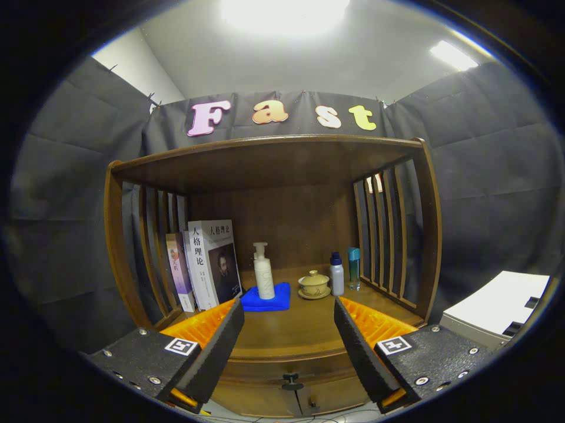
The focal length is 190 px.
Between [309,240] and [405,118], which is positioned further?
[405,118]

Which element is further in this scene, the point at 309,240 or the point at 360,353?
the point at 309,240

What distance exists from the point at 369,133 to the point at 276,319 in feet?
4.538

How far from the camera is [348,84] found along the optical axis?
5.731 ft

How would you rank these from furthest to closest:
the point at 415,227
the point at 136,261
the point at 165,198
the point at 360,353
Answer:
the point at 415,227, the point at 136,261, the point at 165,198, the point at 360,353

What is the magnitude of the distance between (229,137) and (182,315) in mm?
1067

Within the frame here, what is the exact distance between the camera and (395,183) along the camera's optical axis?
1.121ft

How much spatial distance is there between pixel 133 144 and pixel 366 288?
1.409 metres

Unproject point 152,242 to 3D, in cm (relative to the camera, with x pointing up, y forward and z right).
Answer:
(-7.8, 36.1, -29.6)

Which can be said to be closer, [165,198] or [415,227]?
[165,198]

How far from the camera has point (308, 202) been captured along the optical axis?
57.7 centimetres

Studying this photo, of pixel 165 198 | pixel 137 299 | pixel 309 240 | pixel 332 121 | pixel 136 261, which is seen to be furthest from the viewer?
pixel 332 121

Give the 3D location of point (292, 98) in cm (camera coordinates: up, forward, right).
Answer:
(92.1, 114.7, 6.6)

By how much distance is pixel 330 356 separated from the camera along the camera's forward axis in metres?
0.211

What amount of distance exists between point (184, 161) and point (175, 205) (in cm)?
25.0

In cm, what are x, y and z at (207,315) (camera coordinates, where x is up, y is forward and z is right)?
(-8.1, 10.7, -5.2)

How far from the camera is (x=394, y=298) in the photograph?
1.122 feet

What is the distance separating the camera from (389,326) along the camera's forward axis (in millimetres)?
78

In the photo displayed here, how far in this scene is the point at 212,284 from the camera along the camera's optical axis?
360 mm

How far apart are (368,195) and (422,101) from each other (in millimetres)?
1202

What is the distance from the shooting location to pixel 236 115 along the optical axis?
1084mm

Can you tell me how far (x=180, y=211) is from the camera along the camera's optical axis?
49.0 centimetres

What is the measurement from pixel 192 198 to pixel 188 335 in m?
0.549
